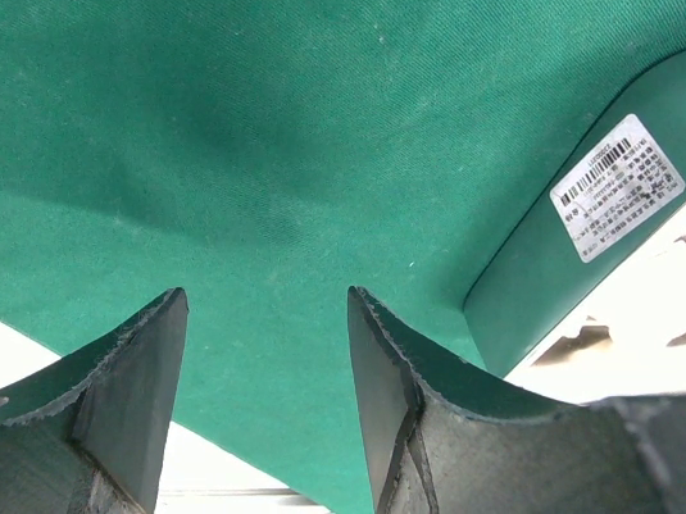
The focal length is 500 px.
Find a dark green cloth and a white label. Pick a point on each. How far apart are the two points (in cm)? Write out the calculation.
Dark green cloth: at (263, 107), depth: about 13.8 cm
White label: at (625, 180), depth: about 15.2 cm
Difference across the image: about 11.2 cm
Depth difference = 15.2 - 13.8 = 1.4 cm
Straight-line distance = sqrt(difference across the image^2 + depth difference^2) = sqrt(11.2^2 + 1.4^2) = 11.3 cm
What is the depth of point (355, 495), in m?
0.397
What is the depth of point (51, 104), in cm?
12.7
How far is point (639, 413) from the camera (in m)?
0.033
